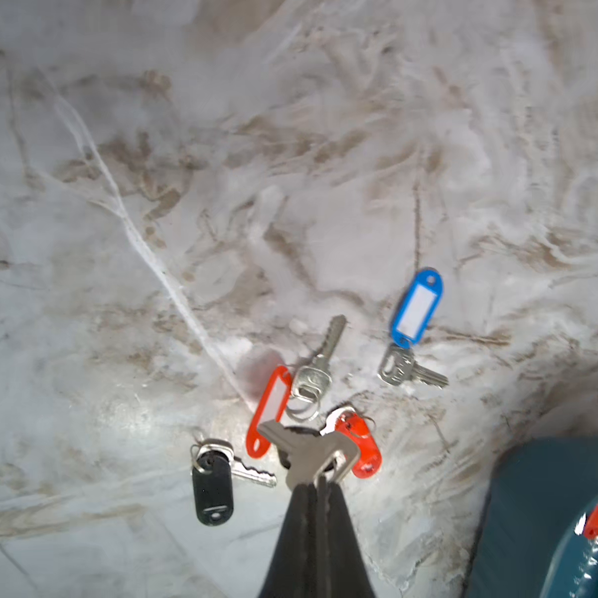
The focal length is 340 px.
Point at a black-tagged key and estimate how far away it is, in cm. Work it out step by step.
Position in the image: (210, 480)
Edges: (193, 490), (232, 486)
Span in the image = sqrt((232 - 193)^2 + (490 - 486)^2) = 39 px
Actual span ≈ 2.2 cm
Depth = focal length * actual span / span in the image = 340 * 2.2 / 39 = 19.2 cm
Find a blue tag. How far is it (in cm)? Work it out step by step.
Position in the image: (425, 291)
Edges: (399, 345), (436, 270)
Span in the image = sqrt((436 - 399)^2 + (345 - 270)^2) = 84 px
Actual span ≈ 4.9 cm
Depth = focal length * actual span / span in the image = 340 * 4.9 / 84 = 19.8 cm
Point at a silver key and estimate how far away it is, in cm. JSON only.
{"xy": [399, 368], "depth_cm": 21.6}
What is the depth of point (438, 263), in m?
0.210
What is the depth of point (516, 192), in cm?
21.3
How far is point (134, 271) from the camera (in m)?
0.169
